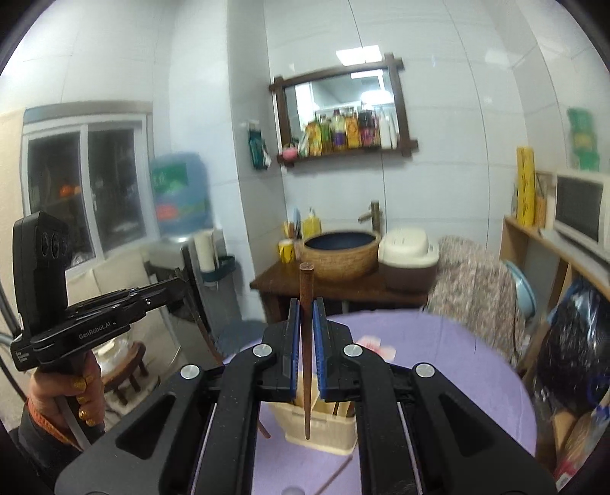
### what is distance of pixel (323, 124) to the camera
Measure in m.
1.091

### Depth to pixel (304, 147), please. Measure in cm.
115.9

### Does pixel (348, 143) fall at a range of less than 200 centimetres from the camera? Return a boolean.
true

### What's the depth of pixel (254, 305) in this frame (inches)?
47.2

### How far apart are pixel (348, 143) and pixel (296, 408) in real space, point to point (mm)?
1118

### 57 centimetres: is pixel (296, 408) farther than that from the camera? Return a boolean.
false

